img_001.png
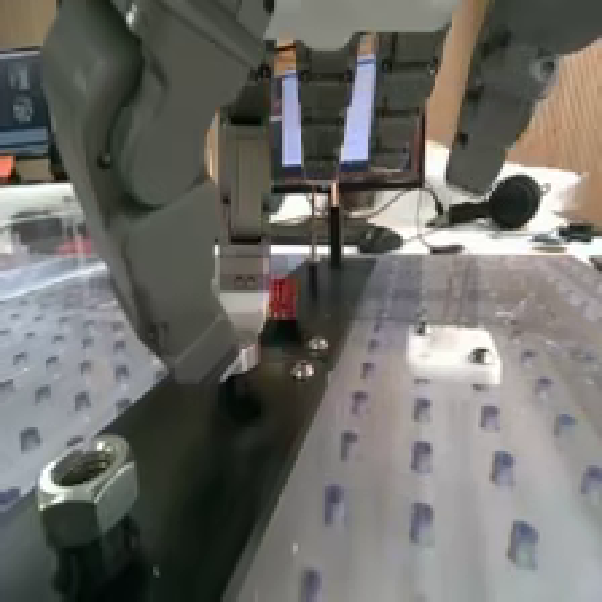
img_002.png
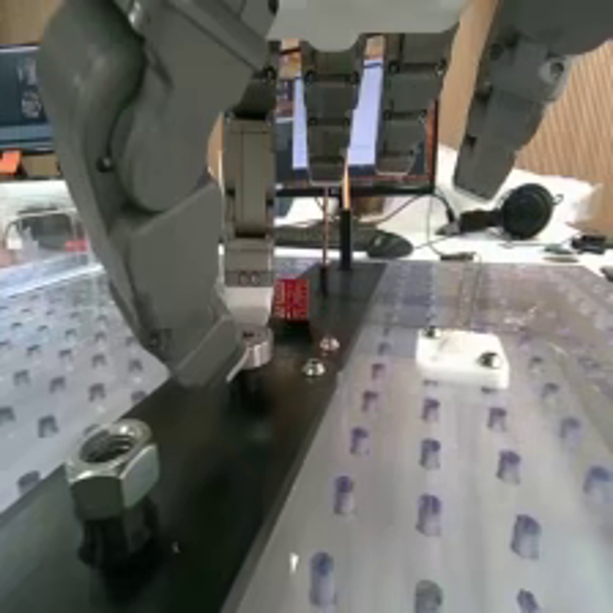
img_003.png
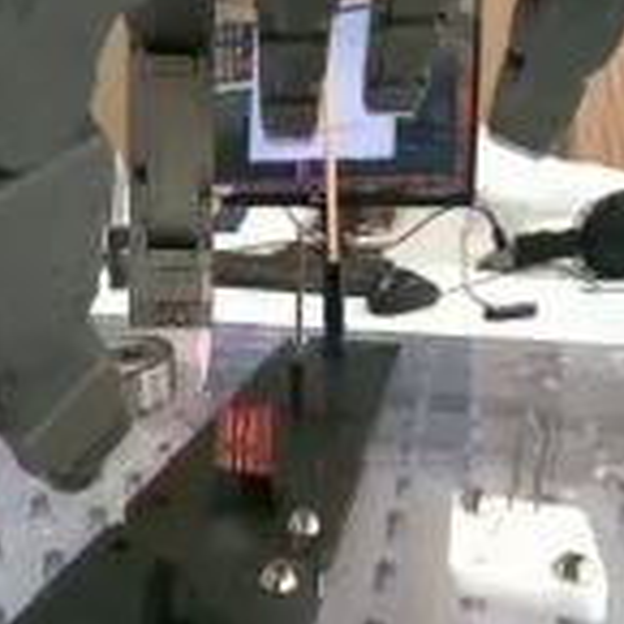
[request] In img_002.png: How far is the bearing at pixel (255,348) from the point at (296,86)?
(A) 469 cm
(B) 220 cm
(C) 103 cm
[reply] (C)
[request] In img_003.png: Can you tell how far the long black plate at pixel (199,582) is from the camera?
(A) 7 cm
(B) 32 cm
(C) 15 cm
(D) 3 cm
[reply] (C)
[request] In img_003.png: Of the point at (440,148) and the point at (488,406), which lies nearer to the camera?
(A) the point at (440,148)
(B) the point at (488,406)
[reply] (B)
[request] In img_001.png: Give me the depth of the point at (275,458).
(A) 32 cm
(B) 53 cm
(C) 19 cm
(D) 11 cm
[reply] (D)
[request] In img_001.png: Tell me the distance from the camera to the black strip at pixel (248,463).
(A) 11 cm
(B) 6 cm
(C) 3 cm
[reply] (A)
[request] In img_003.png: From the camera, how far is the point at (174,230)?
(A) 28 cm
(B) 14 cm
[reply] (B)
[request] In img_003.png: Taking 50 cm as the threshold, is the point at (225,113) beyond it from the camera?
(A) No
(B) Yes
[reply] (B)
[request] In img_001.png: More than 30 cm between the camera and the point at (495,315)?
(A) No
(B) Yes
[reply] (A)
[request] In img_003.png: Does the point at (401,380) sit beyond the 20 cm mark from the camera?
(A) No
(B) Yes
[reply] (B)
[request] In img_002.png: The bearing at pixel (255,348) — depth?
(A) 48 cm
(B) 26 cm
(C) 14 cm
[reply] (C)
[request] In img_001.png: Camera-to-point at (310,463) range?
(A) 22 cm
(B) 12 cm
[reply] (B)
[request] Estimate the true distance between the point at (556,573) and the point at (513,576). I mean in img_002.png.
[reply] 1 cm
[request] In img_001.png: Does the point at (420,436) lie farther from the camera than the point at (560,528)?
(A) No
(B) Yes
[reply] (B)
